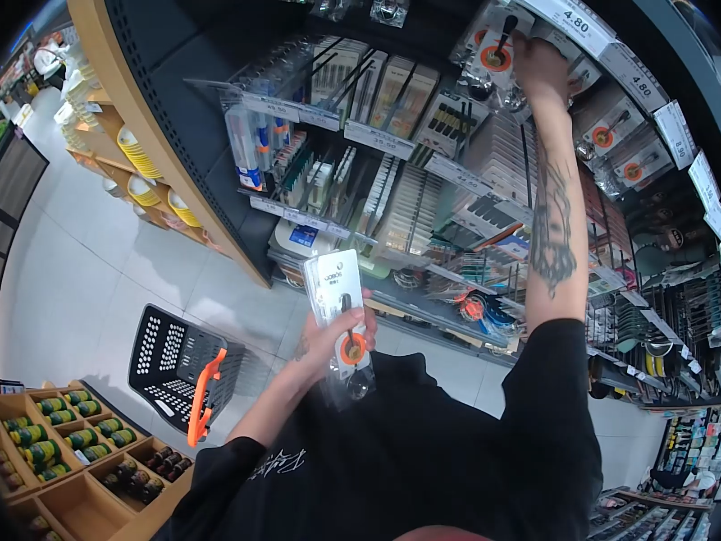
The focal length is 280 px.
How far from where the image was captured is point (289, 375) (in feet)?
1.102

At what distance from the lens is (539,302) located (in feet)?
0.905

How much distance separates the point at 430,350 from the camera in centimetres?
154.7

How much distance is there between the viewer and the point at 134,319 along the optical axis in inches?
52.78

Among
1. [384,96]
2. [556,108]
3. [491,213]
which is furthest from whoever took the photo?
[384,96]

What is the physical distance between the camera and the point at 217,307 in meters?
1.442

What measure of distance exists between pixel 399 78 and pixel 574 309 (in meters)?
0.565

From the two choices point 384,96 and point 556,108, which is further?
point 384,96

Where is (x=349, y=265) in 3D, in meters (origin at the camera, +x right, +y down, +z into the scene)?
(-0.015, -0.007, 0.353)

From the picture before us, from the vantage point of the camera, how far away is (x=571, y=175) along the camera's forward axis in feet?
0.742

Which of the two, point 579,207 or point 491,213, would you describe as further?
point 491,213

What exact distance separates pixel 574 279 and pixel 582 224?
6.5 cm

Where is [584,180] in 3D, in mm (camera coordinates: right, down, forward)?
(566, -240, 512)

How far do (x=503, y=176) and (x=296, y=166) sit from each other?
22.32 inches

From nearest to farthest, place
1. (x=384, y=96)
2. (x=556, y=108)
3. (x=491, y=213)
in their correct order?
(x=556, y=108) < (x=491, y=213) < (x=384, y=96)

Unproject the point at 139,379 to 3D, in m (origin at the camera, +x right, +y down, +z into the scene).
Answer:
(-0.958, 0.452, 0.843)

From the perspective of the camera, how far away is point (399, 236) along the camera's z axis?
2.573 ft

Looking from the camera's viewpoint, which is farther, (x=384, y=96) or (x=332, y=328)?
(x=384, y=96)

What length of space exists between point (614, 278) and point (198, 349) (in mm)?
1719

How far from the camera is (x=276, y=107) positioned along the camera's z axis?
353mm

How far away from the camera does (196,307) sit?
142.2cm

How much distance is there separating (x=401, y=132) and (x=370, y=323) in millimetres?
554

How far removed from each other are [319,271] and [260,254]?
0.872m
